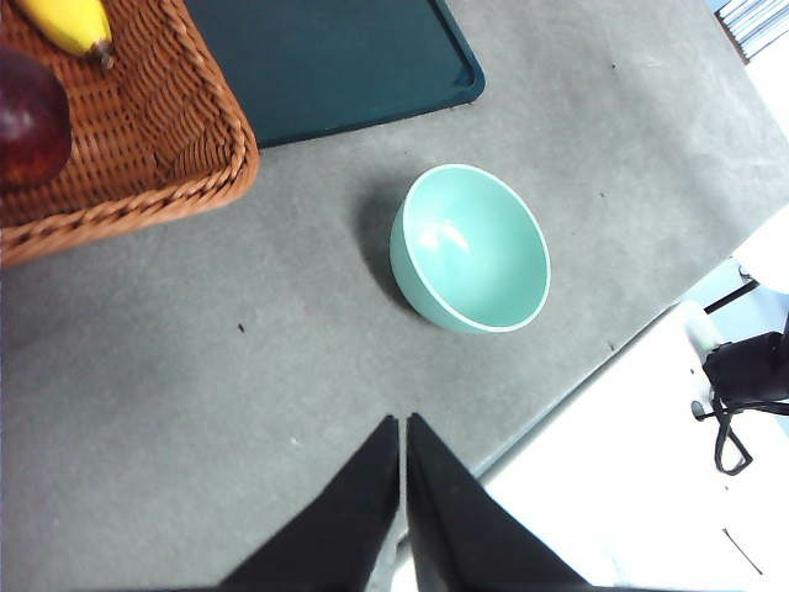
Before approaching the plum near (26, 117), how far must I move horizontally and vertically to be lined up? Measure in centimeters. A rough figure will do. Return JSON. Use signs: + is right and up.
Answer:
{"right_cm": -16, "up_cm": 6}
